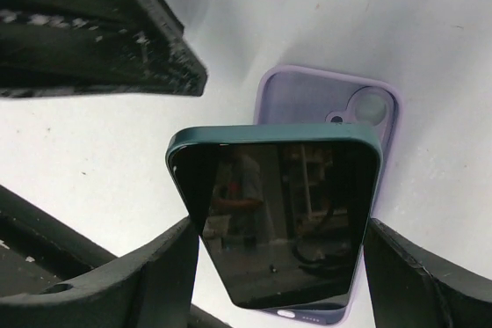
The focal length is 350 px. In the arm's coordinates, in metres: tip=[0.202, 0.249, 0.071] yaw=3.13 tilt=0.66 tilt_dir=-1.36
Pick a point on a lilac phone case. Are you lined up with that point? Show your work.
Lilac phone case: at (295, 94)
Spot straight below the gripper: (282, 225)
Error right in the image: about -0.002 m
Error up in the image: about 0.056 m
Image right, in the arm's axes = (cos(yaw), sin(yaw)) = (cos(3.13), sin(3.13)) = (-1.000, 0.012)
Image up, in the arm's axes = (-sin(yaw), cos(yaw)) = (-0.012, -1.000)
Move = error right * image right + error up * image up = -0.002 * (-1.000, 0.012) + 0.056 * (-0.012, -1.000) = (0.001, -0.056) m
Target = tip + move = (0.202, 0.249) + (0.001, -0.056) = (0.203, 0.193) m
Distance to move = sqrt(0.001^2 + (-0.056)^2) = 0.056 m
Lined up (within 0.02 m)? 0.056 >= 0.02, so no
